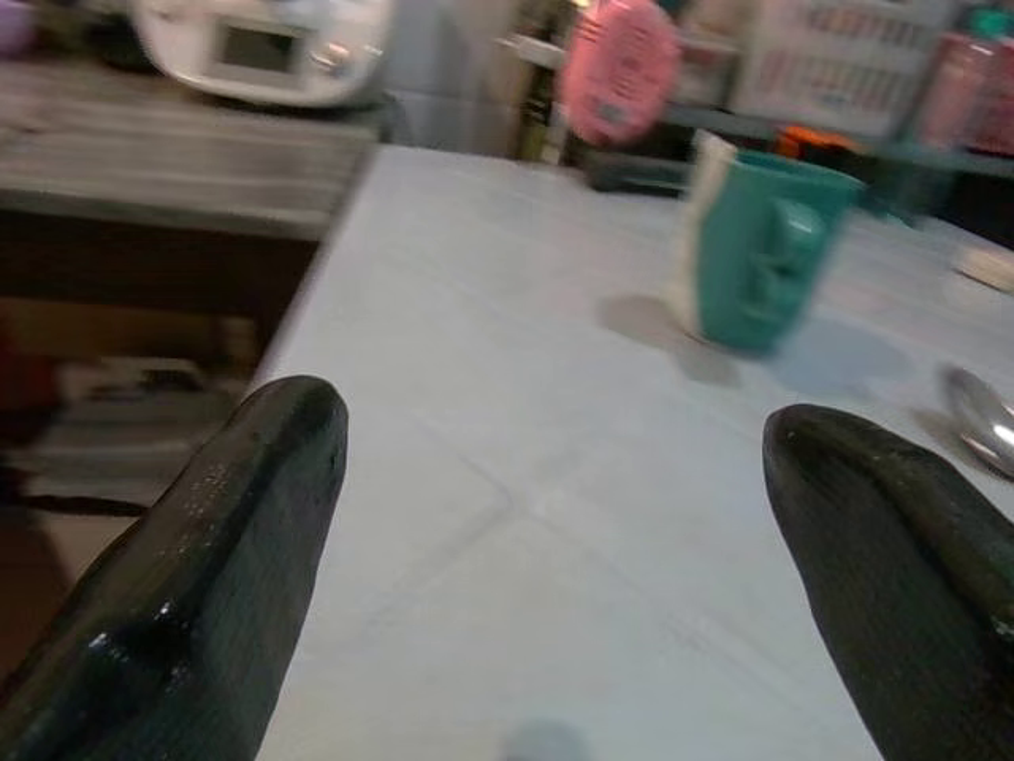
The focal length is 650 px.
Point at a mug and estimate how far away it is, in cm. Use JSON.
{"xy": [761, 243], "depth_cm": 30.7}
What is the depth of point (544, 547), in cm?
20.2
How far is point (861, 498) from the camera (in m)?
0.076
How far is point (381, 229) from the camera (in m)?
0.464
